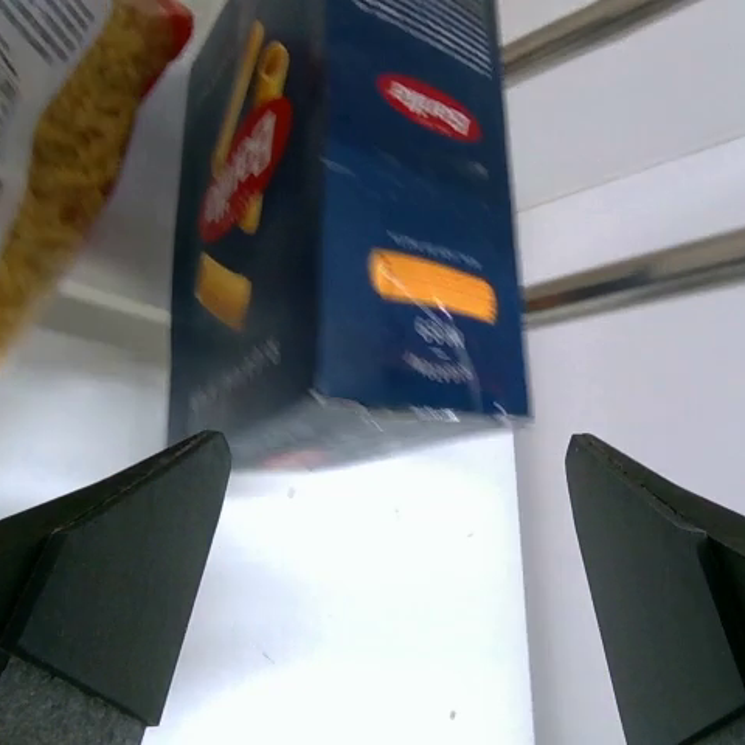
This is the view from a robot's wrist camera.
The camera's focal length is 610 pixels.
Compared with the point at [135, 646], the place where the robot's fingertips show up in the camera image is higher.
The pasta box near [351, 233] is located 5.8 cm from the end effector's fingertips.
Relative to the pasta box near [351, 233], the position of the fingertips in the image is lower.
